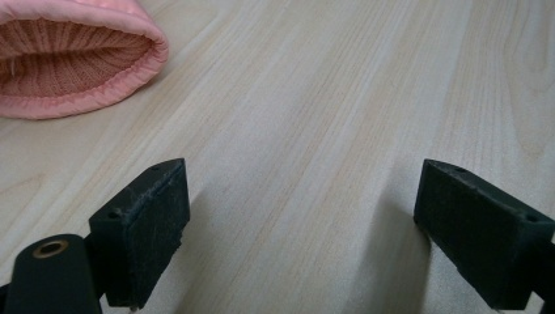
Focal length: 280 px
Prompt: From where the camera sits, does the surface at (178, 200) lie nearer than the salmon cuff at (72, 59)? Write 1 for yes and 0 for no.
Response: 1

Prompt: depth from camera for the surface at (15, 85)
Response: 0.114 meters.

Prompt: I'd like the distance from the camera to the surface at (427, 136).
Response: Roughly 0.119 meters from the viewpoint.

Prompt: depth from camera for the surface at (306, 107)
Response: It's roughly 0.125 meters from the lens.

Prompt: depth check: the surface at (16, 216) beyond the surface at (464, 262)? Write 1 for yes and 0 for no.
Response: 1

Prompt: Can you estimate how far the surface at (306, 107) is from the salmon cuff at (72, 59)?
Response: Around 0.096 meters, point to point.

